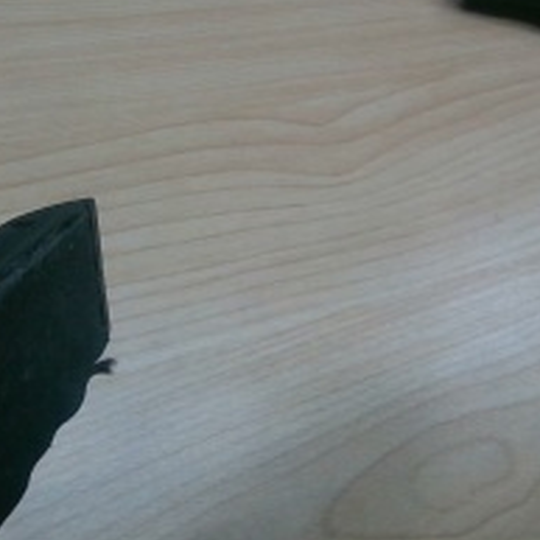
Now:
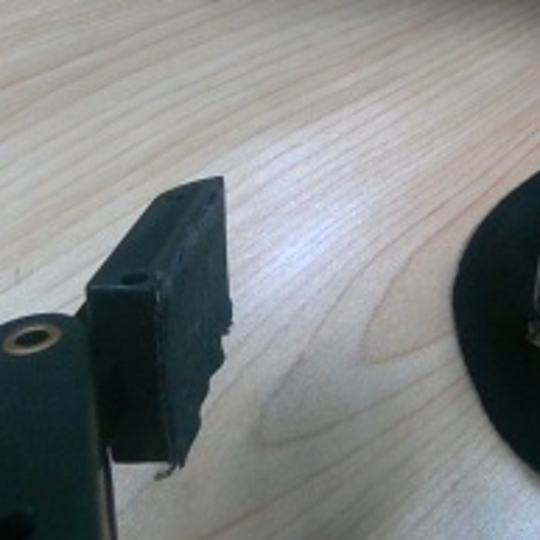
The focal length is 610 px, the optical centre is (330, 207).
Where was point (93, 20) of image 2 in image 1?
[522, 60]
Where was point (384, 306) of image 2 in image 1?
out of view
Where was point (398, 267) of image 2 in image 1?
out of view
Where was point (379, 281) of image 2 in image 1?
out of view
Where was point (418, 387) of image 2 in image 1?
out of view
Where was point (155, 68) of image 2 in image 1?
out of view
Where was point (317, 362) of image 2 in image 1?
out of view
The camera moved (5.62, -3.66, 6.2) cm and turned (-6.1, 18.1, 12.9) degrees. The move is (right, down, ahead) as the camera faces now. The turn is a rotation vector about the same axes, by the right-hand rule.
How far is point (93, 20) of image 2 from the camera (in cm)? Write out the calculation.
Same point in image 1: (522, 60)
Lens distortion: small
With the camera's turn undone = (522, 60) rotated by (6.1, -18.1, -12.9) degrees = (283, -21)
Disparity in x = 283 − 93 = 190 px
Pixels from centre = 283 − 330 = -47 px
Depth = (focal length × move right − pixels from centre × move ahead) ÷ disparity = (610 × 5.62 − (-47) × 6.2) ÷ 190 = (3428.2 − (-291.4)) ÷ 190 = 3719.6 ÷ 190 = 19.6 cm
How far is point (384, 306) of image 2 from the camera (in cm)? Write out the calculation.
Same point in image 1: out of view, so can't triangulate
Depth ≈ 14.2 cm
